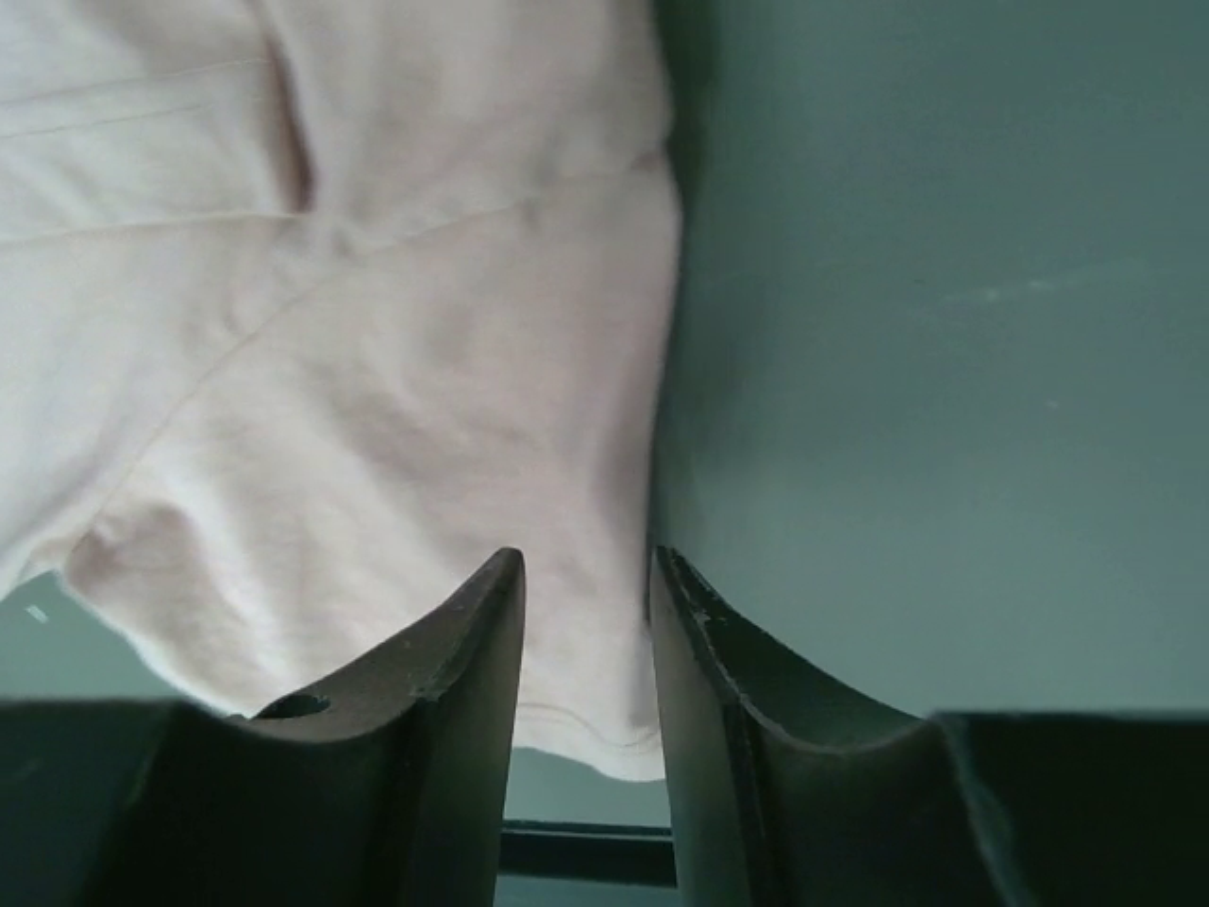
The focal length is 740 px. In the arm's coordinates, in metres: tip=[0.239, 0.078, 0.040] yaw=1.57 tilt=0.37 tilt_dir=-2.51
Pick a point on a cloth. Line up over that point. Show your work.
Cloth: at (337, 256)
Going straight down, the gripper lands at: (609, 496)
Error right in the image ≈ -0.057 m
Error up in the image ≈ 0.051 m
Image right, in the arm's axes = (cos(yaw), sin(yaw)) = (cos(1.57), sin(1.57)) = (0.001, 1.000)
Image up, in the arm's axes = (-sin(yaw), cos(yaw)) = (-1.000, 0.001)
Move = error right × image right + error up × image up = -0.057 × (0.001, 1.000) + 0.051 × (-1.000, 0.001) = (-0.051, -0.057) m
Target = tip + move = (0.239, 0.078) + (-0.051, -0.057) = (0.188, 0.021) m
Length of the move = √((-0.051)² + (-0.057)²) = 0.076 m
Lined up already (within 0.02 m)? 0.076 ≥ 0.02, so no
